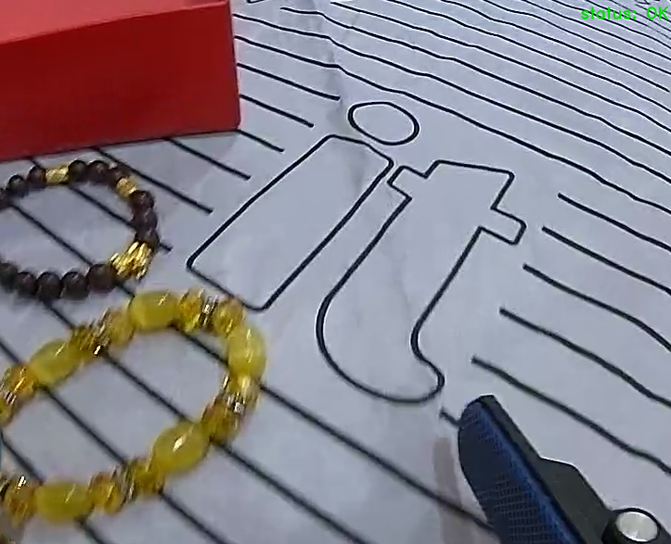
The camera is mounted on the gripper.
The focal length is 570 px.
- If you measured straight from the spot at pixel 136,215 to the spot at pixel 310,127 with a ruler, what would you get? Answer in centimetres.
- about 7.2 centimetres
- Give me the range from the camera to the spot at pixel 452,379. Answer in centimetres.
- about 14.5 centimetres
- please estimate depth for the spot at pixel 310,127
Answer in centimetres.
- about 20.5 centimetres
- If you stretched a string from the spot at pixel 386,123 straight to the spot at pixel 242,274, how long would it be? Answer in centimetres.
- about 8.5 centimetres
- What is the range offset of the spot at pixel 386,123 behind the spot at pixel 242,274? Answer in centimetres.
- about 4.5 centimetres
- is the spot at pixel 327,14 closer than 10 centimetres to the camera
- no
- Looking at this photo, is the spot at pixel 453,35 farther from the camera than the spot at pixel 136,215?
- yes
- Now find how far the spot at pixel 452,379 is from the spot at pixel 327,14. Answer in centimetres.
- about 19.4 centimetres
